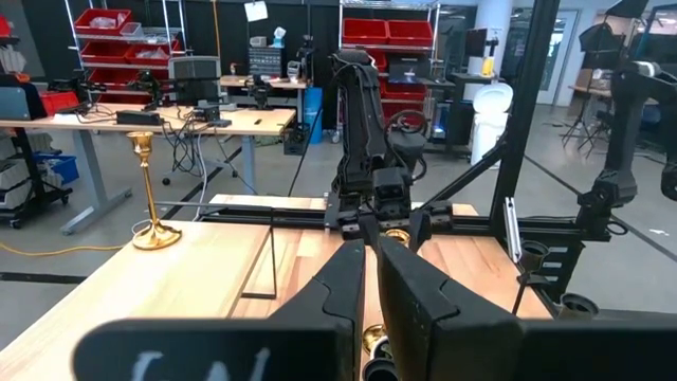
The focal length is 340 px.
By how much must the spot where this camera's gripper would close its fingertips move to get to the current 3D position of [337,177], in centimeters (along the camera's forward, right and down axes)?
(69.2, -1.8, -5.8)

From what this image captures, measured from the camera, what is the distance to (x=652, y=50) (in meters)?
4.05

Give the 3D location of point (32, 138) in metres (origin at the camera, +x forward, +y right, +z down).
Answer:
(2.496, -2.278, -0.411)

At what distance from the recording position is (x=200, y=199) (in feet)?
9.41

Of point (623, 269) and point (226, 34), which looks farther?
point (226, 34)

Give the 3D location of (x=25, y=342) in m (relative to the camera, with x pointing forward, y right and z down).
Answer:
(0.333, -0.309, 0.146)

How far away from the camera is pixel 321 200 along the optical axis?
1.00 m

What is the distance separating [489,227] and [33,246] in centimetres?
274.9

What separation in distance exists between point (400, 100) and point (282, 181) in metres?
2.10

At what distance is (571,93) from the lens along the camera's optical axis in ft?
16.14

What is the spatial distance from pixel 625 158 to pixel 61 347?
101.7cm

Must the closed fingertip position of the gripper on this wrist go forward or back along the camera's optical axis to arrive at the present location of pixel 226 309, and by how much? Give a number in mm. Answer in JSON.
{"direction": "forward", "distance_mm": 275}

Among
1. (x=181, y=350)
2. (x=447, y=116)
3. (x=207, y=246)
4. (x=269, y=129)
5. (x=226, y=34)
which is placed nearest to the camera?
(x=181, y=350)

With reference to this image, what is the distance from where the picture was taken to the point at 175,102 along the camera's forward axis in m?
2.87

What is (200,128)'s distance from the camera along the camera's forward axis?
203.6 centimetres

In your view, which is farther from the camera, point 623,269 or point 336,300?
point 623,269

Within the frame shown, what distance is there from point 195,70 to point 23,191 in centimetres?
153.8

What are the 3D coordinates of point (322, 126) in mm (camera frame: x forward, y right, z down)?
(4629, -260, -909)

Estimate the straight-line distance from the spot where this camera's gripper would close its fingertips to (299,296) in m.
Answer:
0.05

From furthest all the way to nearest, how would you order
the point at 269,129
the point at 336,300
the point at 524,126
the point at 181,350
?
the point at 269,129
the point at 524,126
the point at 336,300
the point at 181,350

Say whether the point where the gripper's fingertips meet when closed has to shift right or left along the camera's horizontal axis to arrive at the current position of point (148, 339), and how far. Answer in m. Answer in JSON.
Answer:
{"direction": "left", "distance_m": 0.030}

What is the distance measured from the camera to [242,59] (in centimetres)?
462.4

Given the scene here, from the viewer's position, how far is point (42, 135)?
2616 mm

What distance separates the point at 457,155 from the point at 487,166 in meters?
3.62

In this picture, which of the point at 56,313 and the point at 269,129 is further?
the point at 269,129

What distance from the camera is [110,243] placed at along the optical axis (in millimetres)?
2268

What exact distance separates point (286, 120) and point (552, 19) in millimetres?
1821
